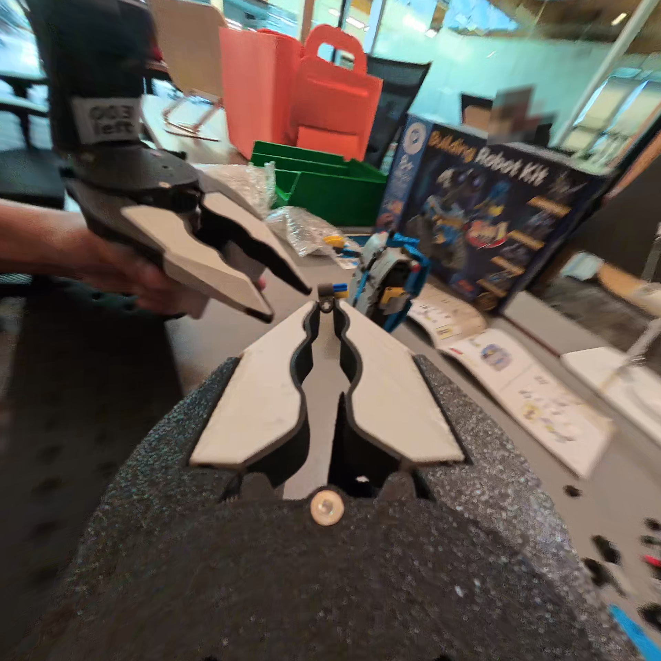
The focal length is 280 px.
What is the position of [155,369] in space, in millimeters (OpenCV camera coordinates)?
(-139, 31, 220)

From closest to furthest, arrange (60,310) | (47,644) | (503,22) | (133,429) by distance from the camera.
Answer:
(47,644) → (133,429) → (60,310) → (503,22)

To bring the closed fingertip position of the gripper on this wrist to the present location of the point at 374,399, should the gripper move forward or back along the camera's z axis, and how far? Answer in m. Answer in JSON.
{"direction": "back", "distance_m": 0.074}

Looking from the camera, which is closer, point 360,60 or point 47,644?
point 47,644

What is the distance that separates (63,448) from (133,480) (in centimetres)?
15.9

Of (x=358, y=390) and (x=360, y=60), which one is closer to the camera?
(x=358, y=390)

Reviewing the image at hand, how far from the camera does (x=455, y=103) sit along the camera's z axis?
3871 millimetres

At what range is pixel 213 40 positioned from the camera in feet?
2.695

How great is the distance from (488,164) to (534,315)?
290mm

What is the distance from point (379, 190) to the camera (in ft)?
1.987

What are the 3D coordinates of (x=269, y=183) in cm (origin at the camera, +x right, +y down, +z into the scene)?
(-11.7, -28.2, 53.3)

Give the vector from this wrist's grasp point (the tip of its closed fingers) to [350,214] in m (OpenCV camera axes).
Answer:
(0.047, -0.243, 0.468)

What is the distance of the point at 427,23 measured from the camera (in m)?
4.056

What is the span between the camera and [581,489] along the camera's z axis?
0.852 ft

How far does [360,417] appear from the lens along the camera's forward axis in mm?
74

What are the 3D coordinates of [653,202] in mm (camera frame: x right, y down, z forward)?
(404, -160, 346)

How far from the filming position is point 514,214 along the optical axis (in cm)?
40.2

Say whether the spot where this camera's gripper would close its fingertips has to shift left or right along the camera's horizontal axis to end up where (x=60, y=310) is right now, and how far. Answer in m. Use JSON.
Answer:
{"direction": "left", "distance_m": 0.228}

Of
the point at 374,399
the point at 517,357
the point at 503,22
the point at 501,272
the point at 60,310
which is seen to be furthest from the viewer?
the point at 503,22

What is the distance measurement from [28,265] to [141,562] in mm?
283

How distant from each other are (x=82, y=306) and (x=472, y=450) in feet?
1.030

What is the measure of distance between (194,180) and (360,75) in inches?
27.11

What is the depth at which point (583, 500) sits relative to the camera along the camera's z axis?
0.251 m

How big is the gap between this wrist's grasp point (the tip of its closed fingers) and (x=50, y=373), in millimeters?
204

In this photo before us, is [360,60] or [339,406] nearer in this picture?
[339,406]

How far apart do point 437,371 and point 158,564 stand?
0.079 metres

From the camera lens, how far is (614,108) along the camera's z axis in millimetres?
3397
